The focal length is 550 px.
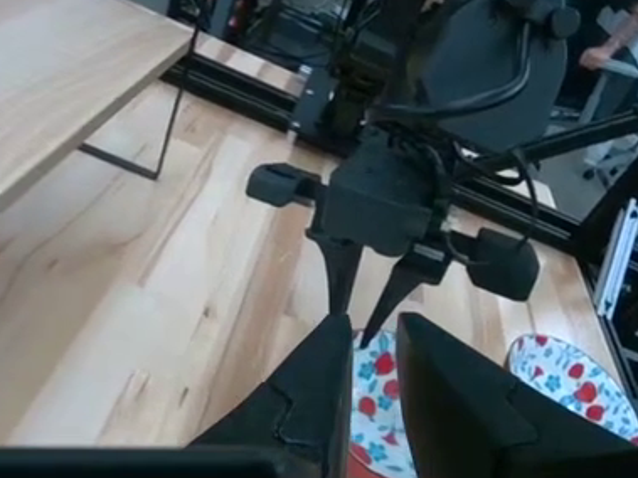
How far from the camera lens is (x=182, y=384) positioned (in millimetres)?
372

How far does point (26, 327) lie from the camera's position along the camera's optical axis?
0.361m

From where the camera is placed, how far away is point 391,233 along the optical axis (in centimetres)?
27.8

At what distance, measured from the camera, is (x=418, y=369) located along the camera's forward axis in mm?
88

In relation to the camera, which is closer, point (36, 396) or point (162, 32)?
point (36, 396)

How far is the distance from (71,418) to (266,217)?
27.1 cm

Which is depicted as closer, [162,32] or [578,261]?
[162,32]

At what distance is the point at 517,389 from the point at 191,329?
1.186 ft

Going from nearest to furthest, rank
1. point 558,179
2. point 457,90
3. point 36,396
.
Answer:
point 457,90 < point 36,396 < point 558,179

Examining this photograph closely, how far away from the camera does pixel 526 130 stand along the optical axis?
0.793 ft

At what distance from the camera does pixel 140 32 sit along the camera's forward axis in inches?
16.05

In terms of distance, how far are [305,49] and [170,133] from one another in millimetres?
2298

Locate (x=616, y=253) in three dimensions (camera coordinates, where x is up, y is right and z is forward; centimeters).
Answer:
(-1.8, 36.6, 66.0)

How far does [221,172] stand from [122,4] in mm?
190

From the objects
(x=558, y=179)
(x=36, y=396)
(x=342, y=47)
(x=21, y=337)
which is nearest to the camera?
(x=36, y=396)

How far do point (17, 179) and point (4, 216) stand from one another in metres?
0.204

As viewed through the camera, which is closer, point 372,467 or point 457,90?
point 457,90

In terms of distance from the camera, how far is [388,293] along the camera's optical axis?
347mm

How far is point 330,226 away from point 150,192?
0.907 feet

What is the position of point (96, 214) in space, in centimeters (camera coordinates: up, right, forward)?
(2.1, -18.7, 46.3)

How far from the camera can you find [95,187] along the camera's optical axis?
48.7cm

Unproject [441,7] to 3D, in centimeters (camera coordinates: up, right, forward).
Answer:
(10.5, 5.6, 24.7)

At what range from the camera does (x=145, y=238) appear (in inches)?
18.23
